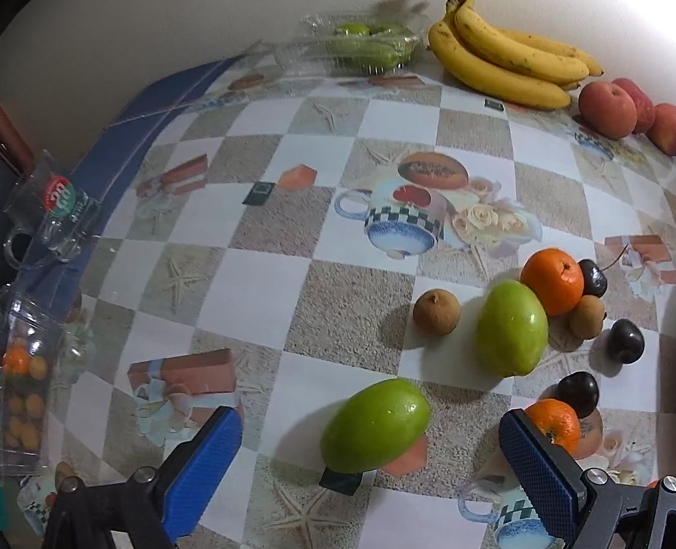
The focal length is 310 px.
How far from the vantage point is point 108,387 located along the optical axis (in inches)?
7.18

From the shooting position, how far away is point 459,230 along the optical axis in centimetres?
19.5

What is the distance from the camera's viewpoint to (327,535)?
12.2cm

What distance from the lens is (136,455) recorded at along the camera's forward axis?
0.156 meters

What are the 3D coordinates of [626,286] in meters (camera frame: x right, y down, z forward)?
(0.212, -0.001, 0.157)

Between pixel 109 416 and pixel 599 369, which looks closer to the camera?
pixel 599 369

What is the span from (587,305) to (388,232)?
13.5 cm

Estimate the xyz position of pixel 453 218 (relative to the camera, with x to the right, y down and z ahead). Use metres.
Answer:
(0.078, -0.040, 0.200)

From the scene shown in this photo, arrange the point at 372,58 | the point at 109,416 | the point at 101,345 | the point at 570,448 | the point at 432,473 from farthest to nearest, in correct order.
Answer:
the point at 372,58
the point at 101,345
the point at 109,416
the point at 432,473
the point at 570,448

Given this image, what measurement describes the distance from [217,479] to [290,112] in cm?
30.7

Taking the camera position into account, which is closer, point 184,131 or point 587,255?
point 587,255

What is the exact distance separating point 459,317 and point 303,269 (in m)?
0.100

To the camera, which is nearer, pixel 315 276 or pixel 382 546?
pixel 382 546

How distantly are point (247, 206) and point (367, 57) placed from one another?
0.222 metres

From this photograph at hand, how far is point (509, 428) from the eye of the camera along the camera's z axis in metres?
0.087

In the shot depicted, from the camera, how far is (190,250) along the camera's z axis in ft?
0.736

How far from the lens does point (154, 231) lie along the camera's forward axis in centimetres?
24.4

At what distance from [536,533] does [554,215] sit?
219 millimetres

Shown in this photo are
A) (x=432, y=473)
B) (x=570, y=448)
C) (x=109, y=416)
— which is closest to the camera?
(x=570, y=448)

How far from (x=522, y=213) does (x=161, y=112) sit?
489 millimetres

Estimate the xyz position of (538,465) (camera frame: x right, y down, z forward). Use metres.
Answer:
(0.058, 0.054, 0.063)

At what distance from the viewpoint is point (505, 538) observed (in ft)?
0.337

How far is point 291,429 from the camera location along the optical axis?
0.154 metres
